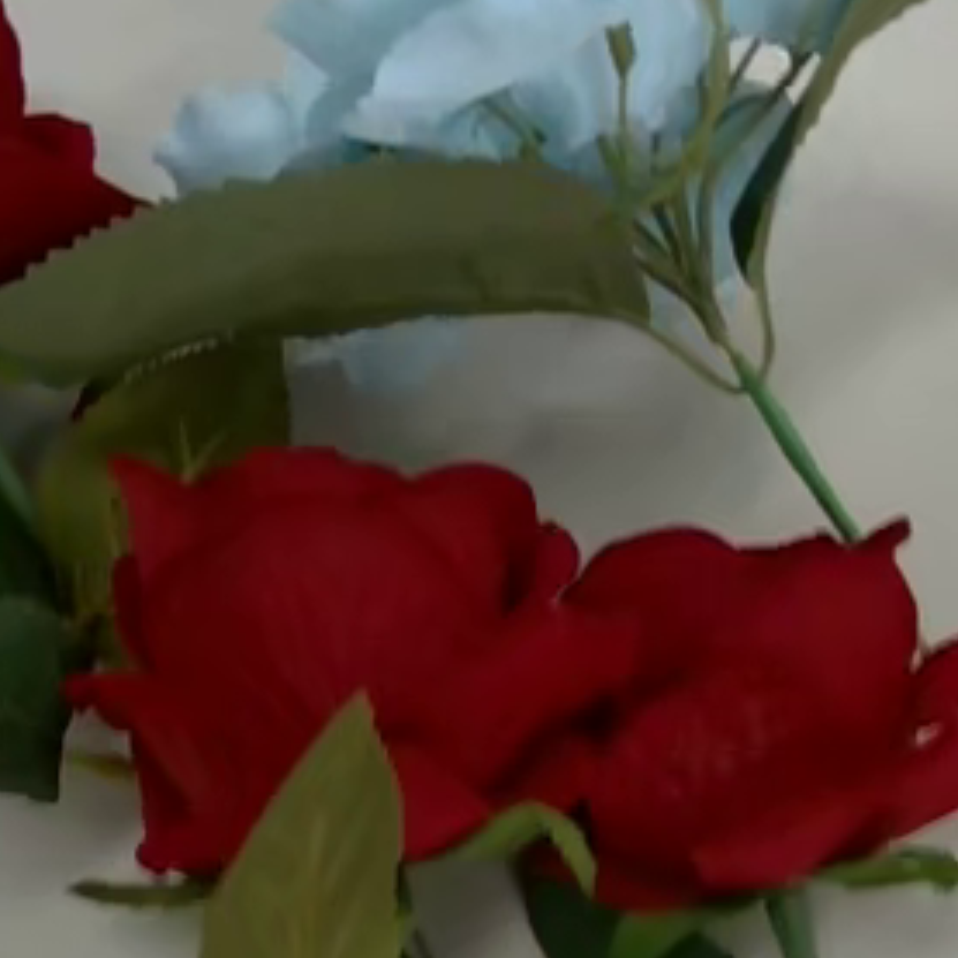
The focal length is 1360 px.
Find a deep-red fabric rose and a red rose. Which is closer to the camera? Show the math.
Deep-red fabric rose: pixel (240, 617), depth: about 19.6 cm
Red rose: pixel (762, 717), depth: about 22.3 cm
Depths: 19.6 < 22.3
Answer: deep-red fabric rose
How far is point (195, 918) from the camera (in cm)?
24.0
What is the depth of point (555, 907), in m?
0.25
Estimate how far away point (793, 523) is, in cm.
30.3
